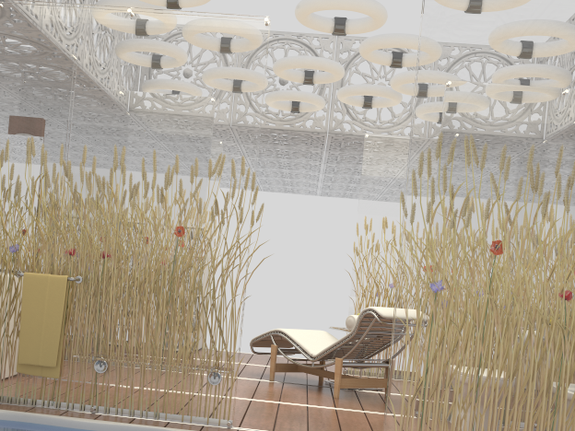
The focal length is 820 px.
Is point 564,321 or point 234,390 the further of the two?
point 234,390

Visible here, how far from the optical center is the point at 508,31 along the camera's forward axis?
155 inches

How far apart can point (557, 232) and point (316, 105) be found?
5.97 meters

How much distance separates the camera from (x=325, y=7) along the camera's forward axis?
20.4 ft

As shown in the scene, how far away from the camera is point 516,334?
3818 millimetres

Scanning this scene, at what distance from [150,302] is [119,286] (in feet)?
0.74

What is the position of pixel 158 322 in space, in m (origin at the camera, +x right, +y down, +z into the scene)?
(-0.81, 0.68, 5.10)

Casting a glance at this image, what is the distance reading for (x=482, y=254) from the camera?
12.6 feet

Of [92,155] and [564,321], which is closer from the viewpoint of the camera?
[564,321]

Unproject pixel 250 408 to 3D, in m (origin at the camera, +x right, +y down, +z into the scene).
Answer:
(-0.27, 1.41, 5.91)

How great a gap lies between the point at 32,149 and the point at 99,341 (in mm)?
1307

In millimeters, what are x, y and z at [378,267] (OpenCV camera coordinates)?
(971, 562, 8835)

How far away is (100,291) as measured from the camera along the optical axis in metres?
5.13

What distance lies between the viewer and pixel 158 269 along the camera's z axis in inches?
202

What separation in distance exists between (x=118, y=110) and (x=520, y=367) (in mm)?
2917

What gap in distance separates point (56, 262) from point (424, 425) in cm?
260

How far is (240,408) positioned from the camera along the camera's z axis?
5.86m

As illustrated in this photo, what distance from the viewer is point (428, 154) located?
3894mm

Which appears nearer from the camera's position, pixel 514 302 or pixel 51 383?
pixel 514 302

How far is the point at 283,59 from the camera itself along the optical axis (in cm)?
803

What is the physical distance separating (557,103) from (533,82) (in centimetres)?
14
